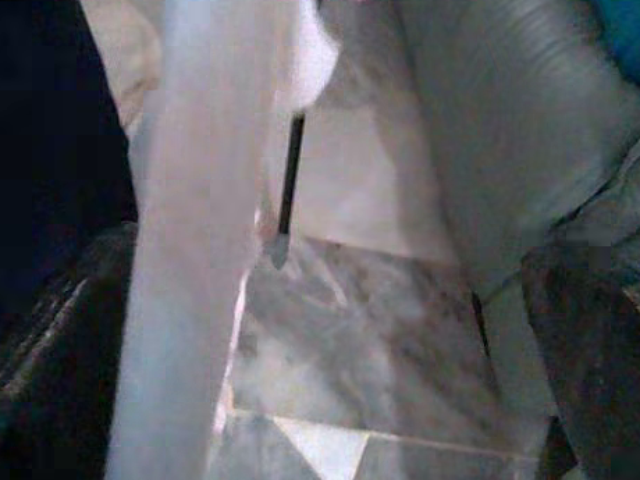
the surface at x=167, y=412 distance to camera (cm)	6.3
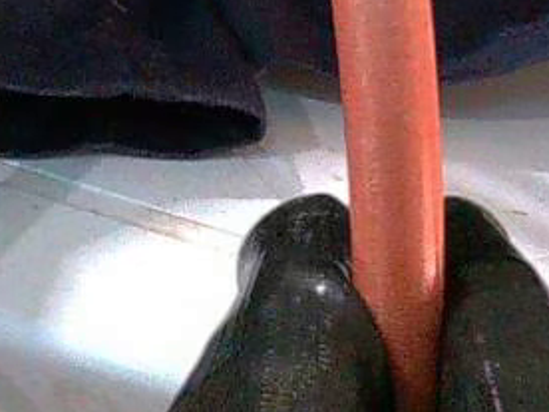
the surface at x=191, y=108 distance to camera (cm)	15.2
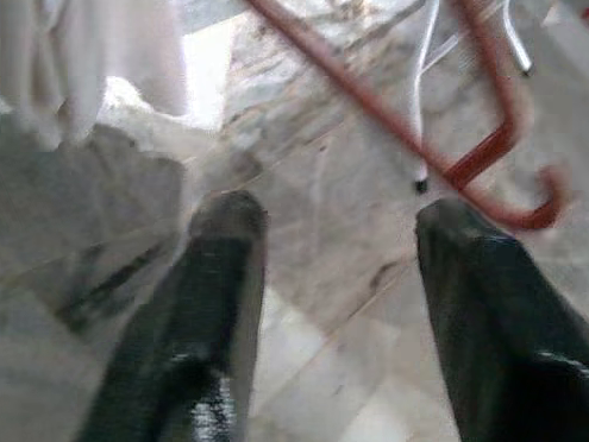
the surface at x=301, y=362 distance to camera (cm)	79.9
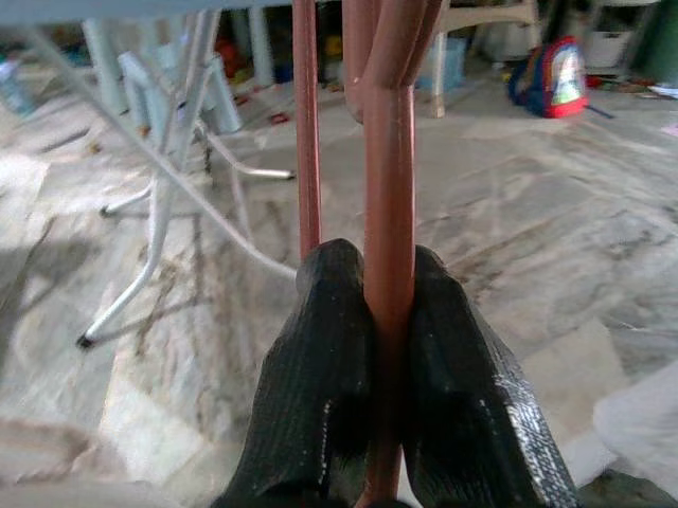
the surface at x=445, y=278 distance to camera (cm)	7.5
